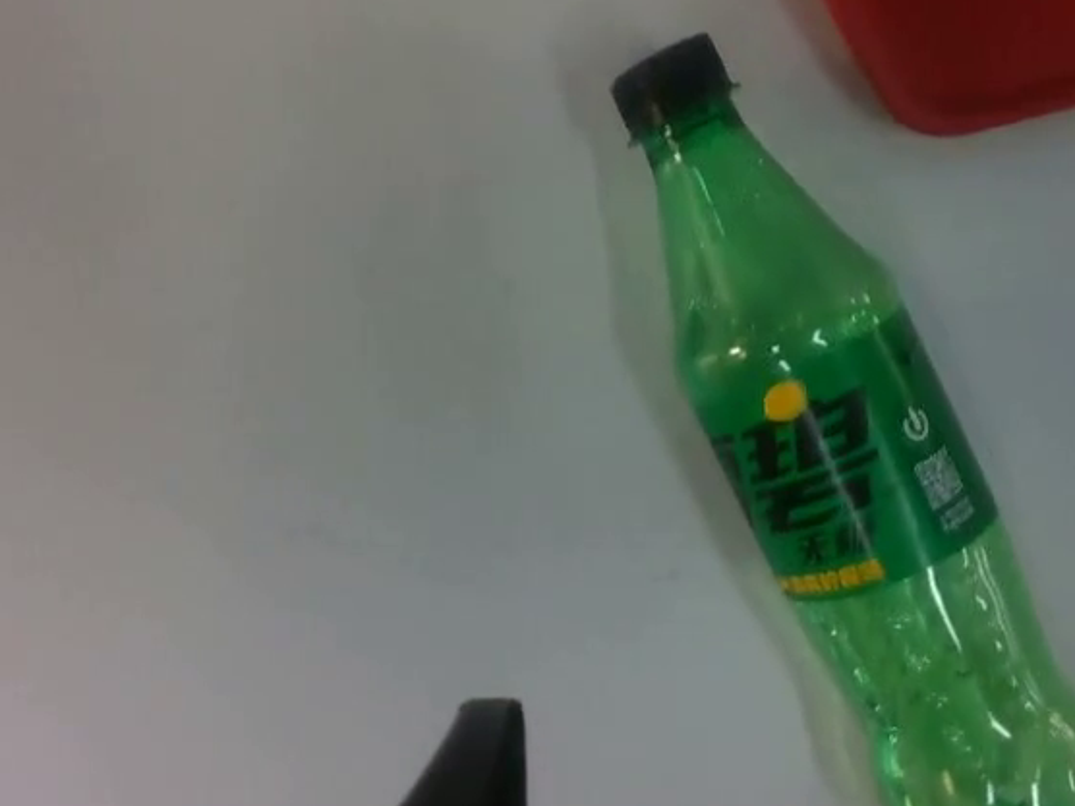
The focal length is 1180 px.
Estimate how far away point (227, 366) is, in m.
0.323
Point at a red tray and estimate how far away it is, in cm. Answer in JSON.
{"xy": [963, 47], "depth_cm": 35.4}
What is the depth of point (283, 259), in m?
0.325
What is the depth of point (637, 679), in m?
0.345
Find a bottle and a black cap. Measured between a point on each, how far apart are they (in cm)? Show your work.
Bottle: at (830, 424), depth ≈ 30.3 cm
Black cap: at (679, 76), depth ≈ 30.8 cm
Offset in the image plane ≈ 9.8 cm
Depth offset = 30.8 - 30.3 = 0.5 cm
Total distance = √(offset in the image plane² + depth offset²) = √(9.8² + 0.5²) = 9.8 cm
